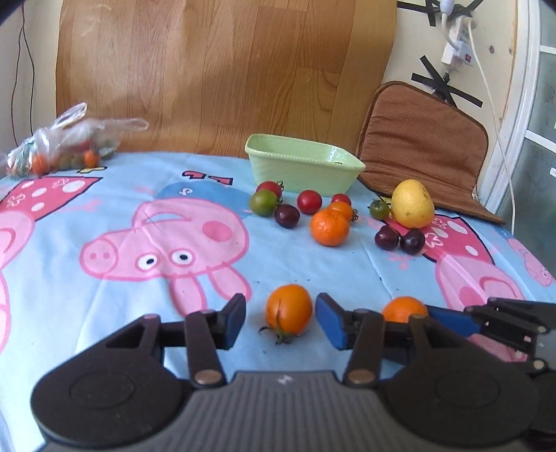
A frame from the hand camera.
The plastic bag at pixel column 74, row 143 is where the orange at pixel column 329, row 226 has to end up. Which way does it move, left or right?
Left.
As seen in the frame, should the plastic bag at pixel column 74, row 143 be carried up or down to reach the orange at pixel column 329, row 226?
Down.
For grasp planning: is the width of the orange at pixel column 329, row 226 more than 6 cm? (yes/no)
No.
